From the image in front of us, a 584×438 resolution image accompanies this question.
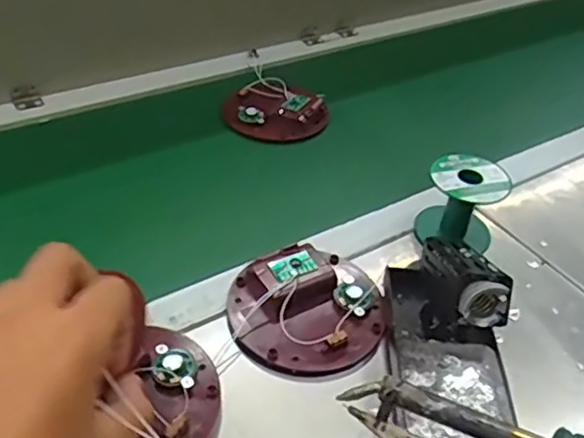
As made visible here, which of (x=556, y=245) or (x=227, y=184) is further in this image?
(x=227, y=184)

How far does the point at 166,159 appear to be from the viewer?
646 mm

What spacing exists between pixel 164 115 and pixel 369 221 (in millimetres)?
245

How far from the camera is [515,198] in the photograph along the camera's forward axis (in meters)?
0.614

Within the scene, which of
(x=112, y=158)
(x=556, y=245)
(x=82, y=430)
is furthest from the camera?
(x=112, y=158)

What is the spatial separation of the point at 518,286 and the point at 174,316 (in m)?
0.293

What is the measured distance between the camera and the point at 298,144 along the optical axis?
66.5 cm

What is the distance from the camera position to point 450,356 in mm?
446

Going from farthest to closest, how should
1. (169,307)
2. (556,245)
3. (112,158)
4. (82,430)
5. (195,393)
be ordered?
(112,158) > (556,245) > (169,307) > (195,393) > (82,430)

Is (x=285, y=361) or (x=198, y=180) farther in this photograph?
(x=198, y=180)

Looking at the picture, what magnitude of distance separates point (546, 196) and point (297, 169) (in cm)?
25.7

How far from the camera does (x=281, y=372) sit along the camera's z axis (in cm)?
44.3

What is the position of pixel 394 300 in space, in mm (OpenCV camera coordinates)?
(83, 66, 496)

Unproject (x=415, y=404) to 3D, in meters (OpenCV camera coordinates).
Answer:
(0.060, 0.090, 0.299)

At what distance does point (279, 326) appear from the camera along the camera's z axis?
1.510 feet

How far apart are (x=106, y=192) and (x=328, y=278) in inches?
10.92

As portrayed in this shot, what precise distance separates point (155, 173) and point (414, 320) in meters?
0.317

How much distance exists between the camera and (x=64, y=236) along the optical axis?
62.8 cm

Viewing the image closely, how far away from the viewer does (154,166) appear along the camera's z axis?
646 millimetres

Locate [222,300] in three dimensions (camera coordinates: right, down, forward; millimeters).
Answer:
(-55, 65, 487)

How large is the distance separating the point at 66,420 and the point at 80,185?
43.0cm

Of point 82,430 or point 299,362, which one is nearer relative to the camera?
point 82,430

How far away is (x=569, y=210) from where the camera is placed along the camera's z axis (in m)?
0.604
